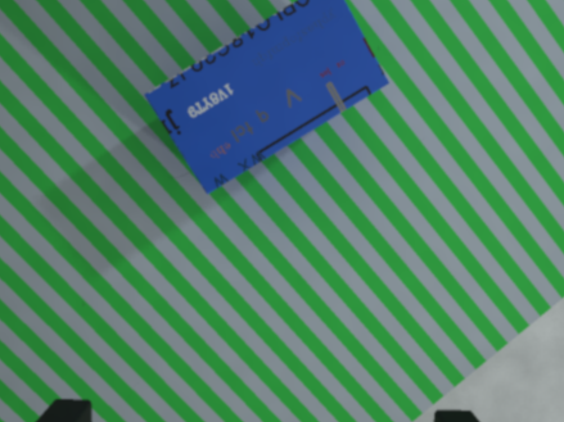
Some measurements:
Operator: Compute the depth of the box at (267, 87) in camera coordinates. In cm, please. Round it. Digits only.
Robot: 21
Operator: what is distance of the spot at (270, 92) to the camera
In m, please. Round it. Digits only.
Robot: 0.22
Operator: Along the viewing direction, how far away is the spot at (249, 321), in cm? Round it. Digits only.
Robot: 31
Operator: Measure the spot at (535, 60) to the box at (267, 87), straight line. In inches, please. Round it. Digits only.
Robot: 8
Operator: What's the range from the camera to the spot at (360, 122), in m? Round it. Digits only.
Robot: 0.30
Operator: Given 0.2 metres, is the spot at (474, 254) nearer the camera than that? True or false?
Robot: False
